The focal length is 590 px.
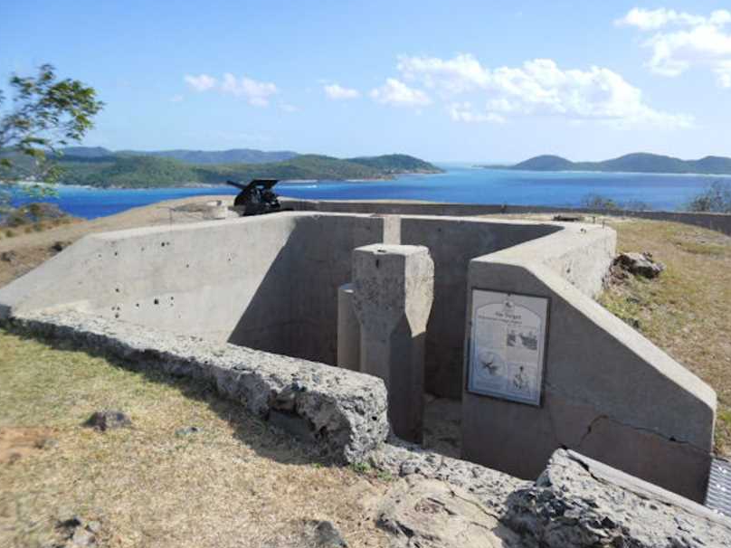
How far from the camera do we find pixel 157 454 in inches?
184

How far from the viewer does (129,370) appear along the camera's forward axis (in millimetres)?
6301

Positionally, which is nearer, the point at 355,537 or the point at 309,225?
the point at 355,537

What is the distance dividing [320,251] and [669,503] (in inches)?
329

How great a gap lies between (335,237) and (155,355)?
5695 mm

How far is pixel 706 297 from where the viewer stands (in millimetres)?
11465

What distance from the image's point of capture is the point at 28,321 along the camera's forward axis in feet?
24.0

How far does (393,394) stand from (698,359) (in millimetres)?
4617

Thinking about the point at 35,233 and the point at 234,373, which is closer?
the point at 234,373

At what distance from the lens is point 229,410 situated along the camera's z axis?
5516 millimetres

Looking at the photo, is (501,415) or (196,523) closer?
(196,523)

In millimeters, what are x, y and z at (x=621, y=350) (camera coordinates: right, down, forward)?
(2720, 814, 6319)

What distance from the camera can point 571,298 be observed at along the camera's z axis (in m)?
6.69

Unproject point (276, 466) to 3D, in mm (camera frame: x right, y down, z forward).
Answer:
(-711, 1535, 4719)

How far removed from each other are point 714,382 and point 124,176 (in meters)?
78.9

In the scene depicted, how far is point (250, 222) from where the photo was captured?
34.9ft

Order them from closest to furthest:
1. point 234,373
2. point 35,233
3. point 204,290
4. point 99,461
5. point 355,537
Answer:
point 355,537, point 99,461, point 234,373, point 204,290, point 35,233

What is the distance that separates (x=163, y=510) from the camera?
13.0 feet

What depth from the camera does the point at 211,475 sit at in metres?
4.46

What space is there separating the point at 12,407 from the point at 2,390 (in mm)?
481

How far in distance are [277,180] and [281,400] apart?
1294 centimetres

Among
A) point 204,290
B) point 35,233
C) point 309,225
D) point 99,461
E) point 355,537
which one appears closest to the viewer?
point 355,537

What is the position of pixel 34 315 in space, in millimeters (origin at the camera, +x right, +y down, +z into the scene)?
(-4162, 518, 7442)
